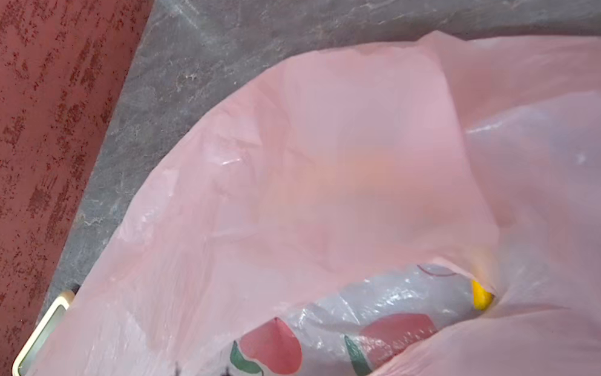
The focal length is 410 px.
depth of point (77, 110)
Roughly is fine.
59 cm
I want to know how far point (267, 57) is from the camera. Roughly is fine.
47 cm
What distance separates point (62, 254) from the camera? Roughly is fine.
53 cm
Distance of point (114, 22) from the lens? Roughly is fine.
63 cm
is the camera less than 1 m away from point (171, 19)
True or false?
True
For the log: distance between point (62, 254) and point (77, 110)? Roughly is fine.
22 cm
